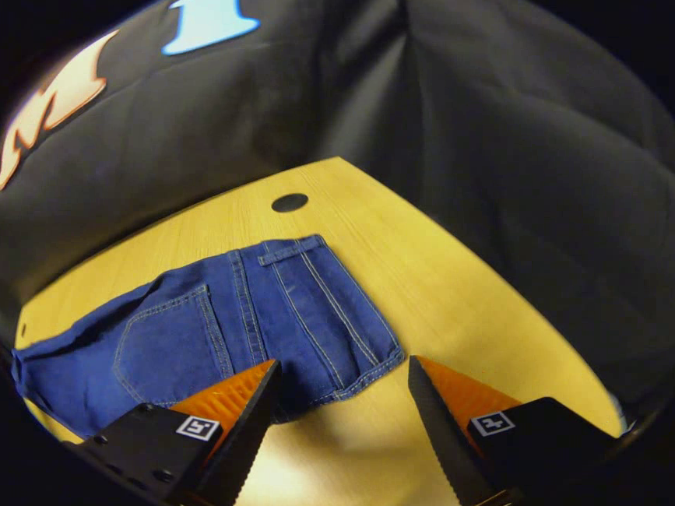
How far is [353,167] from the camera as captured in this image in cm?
47.4

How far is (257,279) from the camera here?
0.711ft

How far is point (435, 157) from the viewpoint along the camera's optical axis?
1.909ft

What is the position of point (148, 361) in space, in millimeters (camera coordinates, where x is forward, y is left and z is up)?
(149, 166, -104)

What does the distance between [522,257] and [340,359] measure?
1.795ft

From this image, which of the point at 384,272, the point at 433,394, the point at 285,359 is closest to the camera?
the point at 433,394

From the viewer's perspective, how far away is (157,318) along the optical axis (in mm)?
186

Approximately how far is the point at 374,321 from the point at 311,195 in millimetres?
274

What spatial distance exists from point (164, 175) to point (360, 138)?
16.81 inches

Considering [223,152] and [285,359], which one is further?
[223,152]

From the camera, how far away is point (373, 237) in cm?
28.2

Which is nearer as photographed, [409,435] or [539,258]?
[409,435]

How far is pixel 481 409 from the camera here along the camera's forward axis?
0.071 m

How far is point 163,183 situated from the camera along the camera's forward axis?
0.356m

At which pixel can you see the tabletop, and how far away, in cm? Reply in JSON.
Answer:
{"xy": [438, 286], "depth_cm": 21.4}

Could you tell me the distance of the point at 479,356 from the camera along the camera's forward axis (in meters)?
0.151

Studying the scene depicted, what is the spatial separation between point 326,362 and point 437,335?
0.088 meters

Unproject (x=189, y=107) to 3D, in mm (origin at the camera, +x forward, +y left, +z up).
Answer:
(285, 244, 271)
